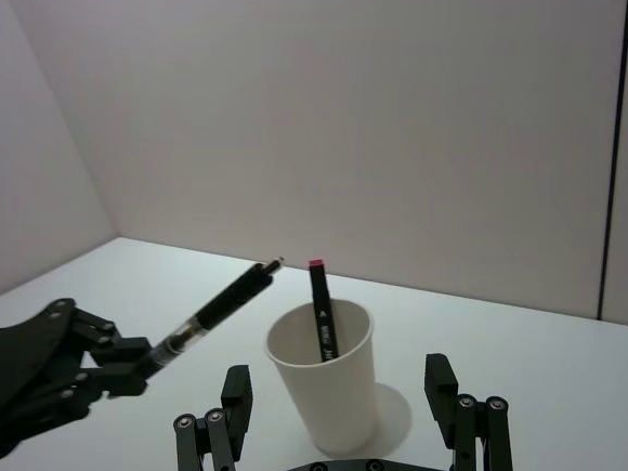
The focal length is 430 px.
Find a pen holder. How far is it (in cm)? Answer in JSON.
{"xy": [334, 392], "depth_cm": 32.1}
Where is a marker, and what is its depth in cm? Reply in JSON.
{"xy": [316, 269], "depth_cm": 37.2}
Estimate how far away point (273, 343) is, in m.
0.35
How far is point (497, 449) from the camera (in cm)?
13.4
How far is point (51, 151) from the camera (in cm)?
85.0
